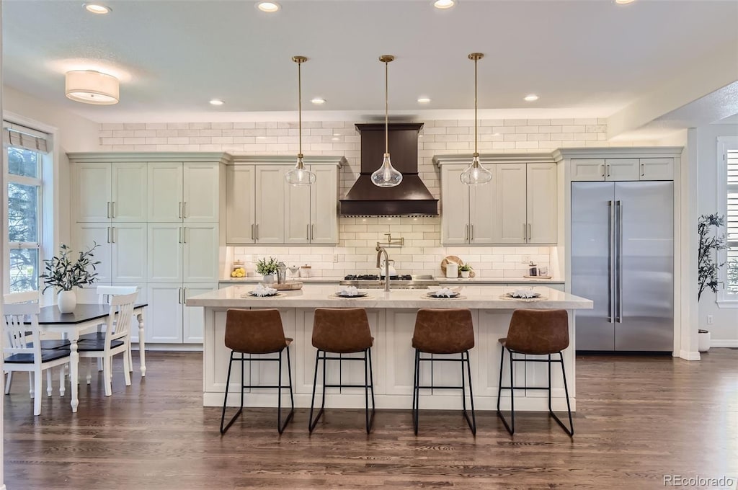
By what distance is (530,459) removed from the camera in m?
3.02

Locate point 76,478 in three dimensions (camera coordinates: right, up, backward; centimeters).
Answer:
(-170, -135, -280)

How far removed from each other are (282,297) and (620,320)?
4.16 metres

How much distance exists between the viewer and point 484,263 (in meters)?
6.43

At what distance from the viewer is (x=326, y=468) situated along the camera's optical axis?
2906 mm

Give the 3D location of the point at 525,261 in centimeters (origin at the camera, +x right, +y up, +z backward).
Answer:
(207, -21, -639)

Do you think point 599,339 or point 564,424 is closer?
point 564,424

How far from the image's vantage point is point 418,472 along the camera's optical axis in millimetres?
2846

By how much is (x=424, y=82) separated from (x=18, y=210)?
4660 millimetres

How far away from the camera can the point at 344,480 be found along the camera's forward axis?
2.75 meters

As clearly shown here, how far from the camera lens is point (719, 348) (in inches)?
244

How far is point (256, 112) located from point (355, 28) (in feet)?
9.29

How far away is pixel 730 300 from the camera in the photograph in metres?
6.30

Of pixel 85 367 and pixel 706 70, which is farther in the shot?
pixel 85 367

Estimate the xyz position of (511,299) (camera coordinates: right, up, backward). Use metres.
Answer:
(1.08, -0.41, -3.68)

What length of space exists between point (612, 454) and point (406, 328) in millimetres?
1632

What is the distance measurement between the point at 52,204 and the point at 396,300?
4.55 m

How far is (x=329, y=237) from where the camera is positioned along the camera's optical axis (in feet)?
20.3

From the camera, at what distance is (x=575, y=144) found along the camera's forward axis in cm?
630

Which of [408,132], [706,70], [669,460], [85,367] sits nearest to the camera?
[669,460]

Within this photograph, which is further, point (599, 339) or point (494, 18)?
point (599, 339)

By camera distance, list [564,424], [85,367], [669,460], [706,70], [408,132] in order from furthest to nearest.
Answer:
[408,132] → [85,367] → [706,70] → [564,424] → [669,460]

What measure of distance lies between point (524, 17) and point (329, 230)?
11.5 ft
